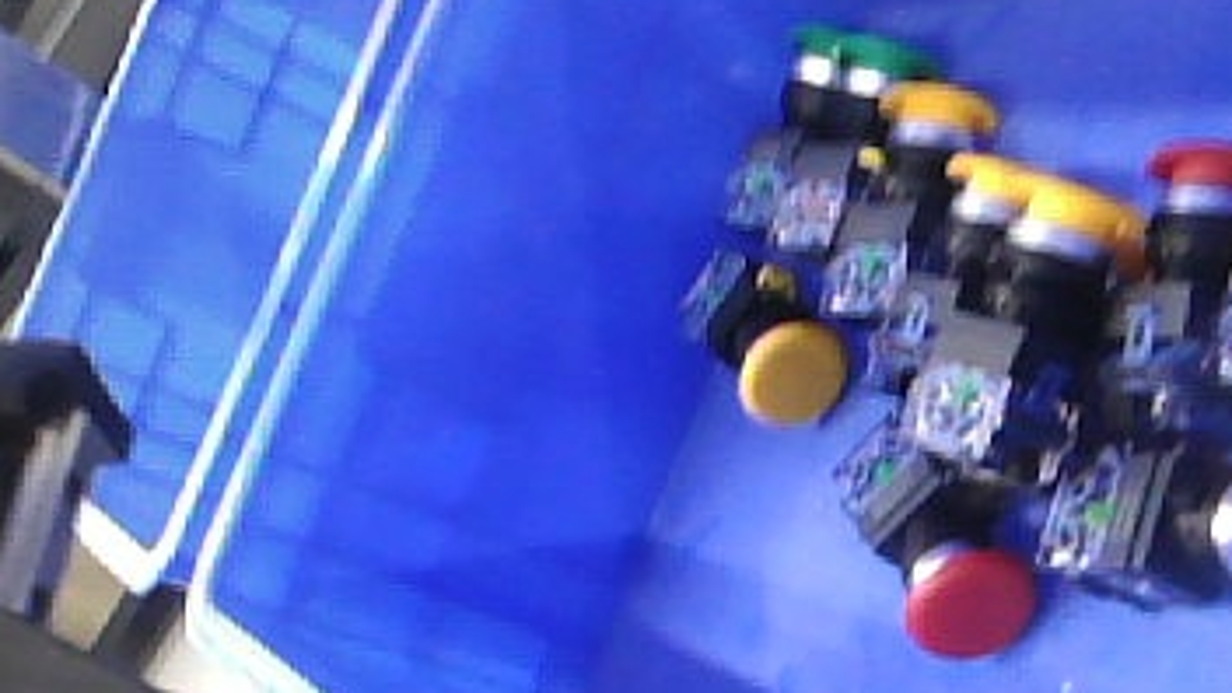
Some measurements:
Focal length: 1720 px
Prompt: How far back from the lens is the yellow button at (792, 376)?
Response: 58.6 centimetres

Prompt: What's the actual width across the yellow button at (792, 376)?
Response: 3.7 centimetres

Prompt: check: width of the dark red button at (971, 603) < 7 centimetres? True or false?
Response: True

